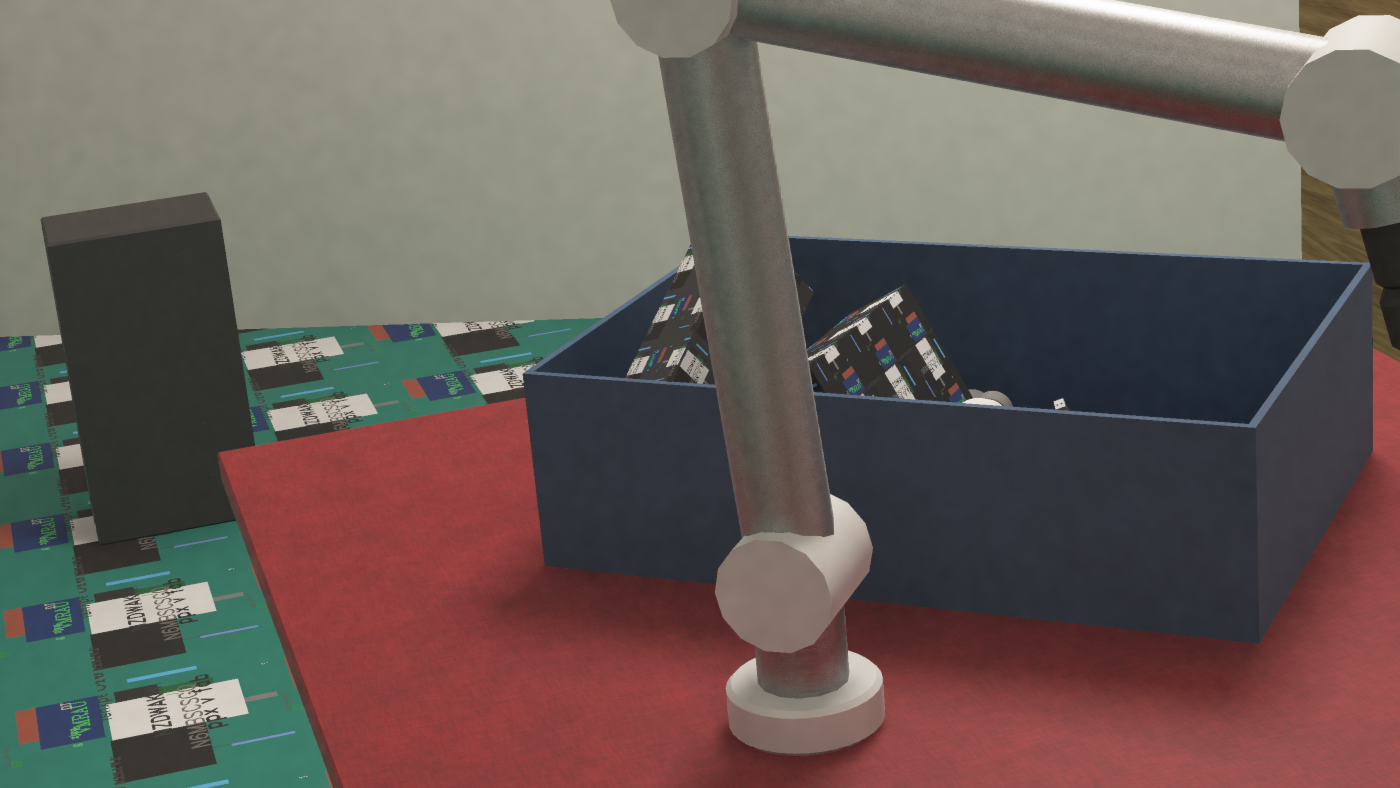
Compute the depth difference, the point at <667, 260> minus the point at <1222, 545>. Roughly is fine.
11 ft.
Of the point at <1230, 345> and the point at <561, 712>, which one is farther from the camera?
The point at <1230, 345>.
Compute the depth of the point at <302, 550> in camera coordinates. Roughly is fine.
7 ft.
